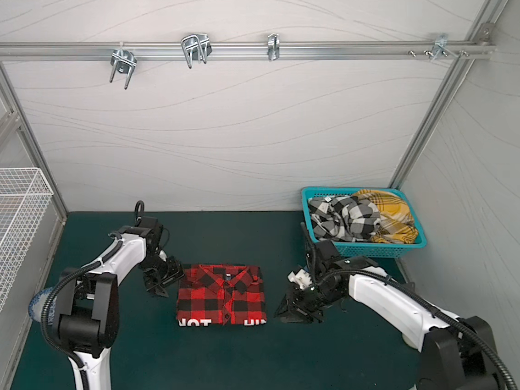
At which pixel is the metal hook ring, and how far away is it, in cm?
(273, 54), 80.5 cm
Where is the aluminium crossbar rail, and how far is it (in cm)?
(404, 50), 81.9 cm
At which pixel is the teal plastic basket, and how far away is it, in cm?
(363, 222), 105.3 cm
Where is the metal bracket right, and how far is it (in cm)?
(440, 47), 79.0 cm
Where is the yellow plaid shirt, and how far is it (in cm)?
(396, 224), 107.0 cm
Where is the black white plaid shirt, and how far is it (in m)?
(362, 216), 1.065 m
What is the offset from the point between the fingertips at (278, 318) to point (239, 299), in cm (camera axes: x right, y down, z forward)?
-9.2, -2.8, 10.6
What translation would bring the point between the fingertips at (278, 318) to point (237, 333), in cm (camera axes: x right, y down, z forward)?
-9.7, 6.4, 8.9
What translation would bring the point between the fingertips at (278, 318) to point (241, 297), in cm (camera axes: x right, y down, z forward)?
-8.3, -3.2, 12.3
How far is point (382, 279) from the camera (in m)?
0.584
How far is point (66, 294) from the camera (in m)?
0.552
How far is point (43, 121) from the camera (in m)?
0.996
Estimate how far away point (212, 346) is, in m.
0.927
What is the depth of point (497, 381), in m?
0.465
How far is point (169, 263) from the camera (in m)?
0.900
